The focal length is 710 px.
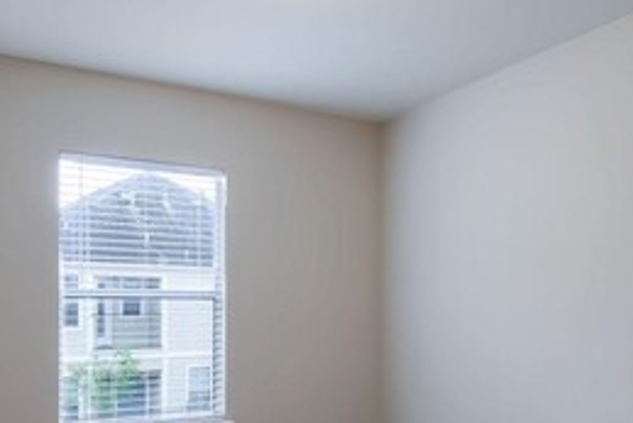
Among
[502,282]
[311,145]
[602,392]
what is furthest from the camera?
[311,145]

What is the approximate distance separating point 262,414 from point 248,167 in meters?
1.48

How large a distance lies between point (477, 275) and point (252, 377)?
58.2 inches

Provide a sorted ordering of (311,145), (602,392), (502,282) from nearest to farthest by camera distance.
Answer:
1. (602,392)
2. (502,282)
3. (311,145)

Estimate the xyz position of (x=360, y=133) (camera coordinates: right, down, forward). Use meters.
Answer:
(0.31, -0.49, 4.79)

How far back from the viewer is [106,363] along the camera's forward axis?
3.91 m

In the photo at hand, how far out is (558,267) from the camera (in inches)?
131

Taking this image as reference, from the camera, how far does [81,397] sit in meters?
3.82

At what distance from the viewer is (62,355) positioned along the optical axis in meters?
3.80

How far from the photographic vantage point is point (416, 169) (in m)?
4.47

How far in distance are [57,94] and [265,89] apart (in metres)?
1.08

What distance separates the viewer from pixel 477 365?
12.4ft

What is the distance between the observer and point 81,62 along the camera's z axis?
12.8ft

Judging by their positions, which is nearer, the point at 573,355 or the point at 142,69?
the point at 573,355

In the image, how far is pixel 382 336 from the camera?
4.65m

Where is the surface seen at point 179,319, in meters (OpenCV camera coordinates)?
(-0.77, 0.64, 4.13)

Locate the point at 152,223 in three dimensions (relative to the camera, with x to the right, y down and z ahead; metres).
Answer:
(-0.90, 0.09, 4.13)

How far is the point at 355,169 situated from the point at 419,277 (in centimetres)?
86

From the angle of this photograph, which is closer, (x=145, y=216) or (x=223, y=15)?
(x=223, y=15)

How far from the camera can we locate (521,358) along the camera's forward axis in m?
3.49

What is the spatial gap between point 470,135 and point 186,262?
177cm

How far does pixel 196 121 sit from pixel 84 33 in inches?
35.2
